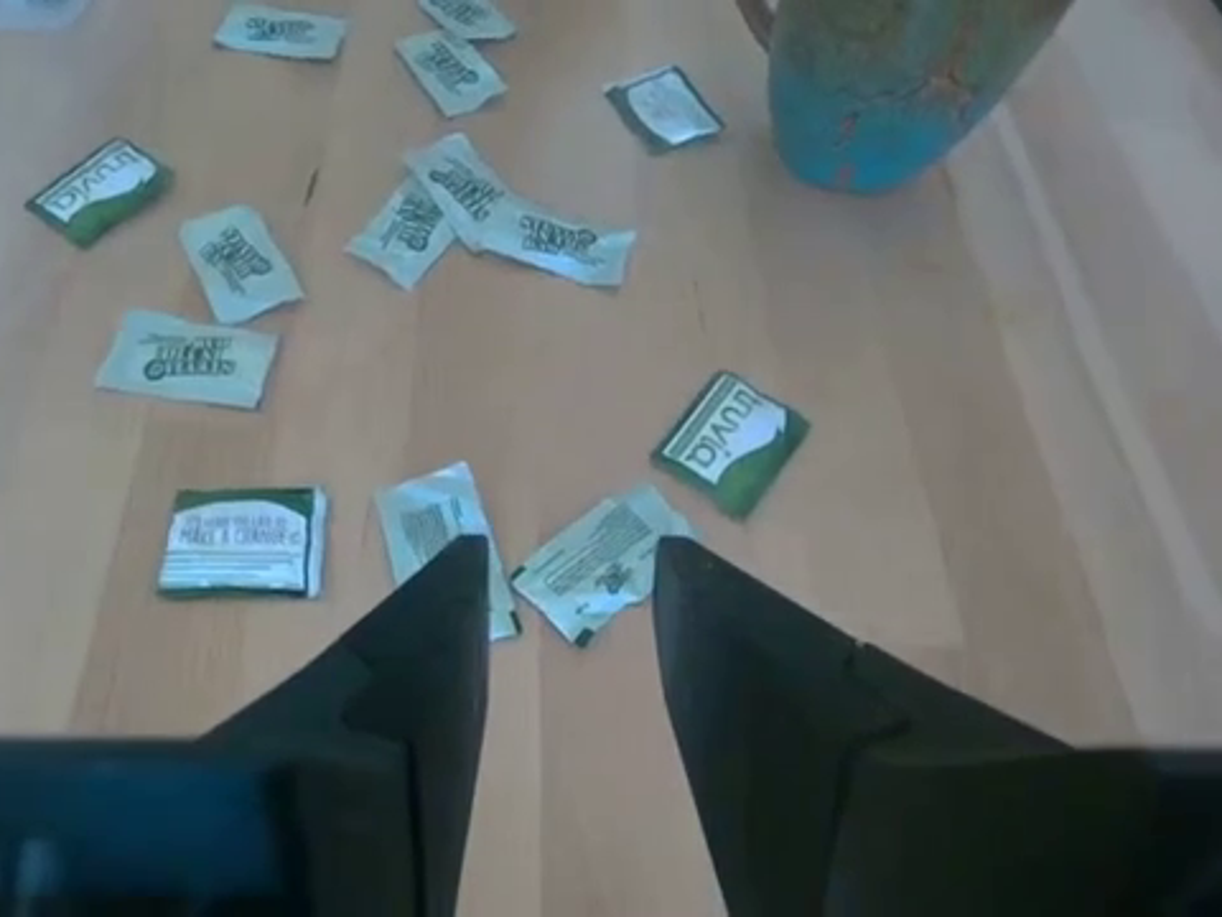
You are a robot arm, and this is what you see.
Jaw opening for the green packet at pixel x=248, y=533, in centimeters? 5 centimeters
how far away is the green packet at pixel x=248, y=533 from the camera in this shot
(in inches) 11 inches
